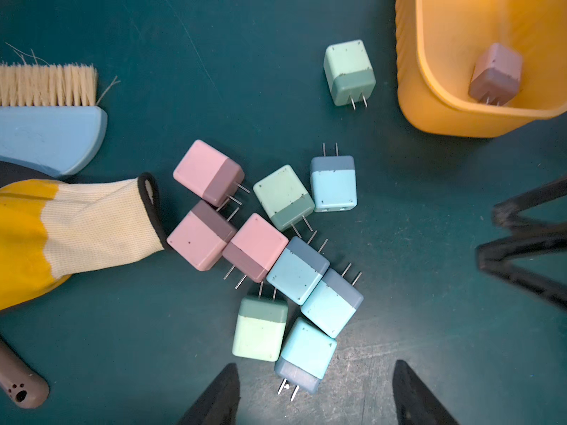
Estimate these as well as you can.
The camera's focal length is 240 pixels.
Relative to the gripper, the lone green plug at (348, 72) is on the right.
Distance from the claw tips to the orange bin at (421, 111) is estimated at 22.3cm.
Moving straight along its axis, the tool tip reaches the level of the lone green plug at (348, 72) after 20.4cm.
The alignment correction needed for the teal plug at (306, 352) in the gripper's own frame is 0.9cm left and 9.7cm down.
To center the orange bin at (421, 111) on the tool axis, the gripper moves 10.0cm right and 7.7cm up.
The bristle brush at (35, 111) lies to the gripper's left.
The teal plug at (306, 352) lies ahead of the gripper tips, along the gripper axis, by 7.5cm.
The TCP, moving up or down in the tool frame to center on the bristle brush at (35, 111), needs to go 7.8cm up.
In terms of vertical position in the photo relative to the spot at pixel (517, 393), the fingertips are further up.
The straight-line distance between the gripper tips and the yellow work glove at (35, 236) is 23.0cm.
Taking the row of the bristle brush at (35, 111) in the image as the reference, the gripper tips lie below it.
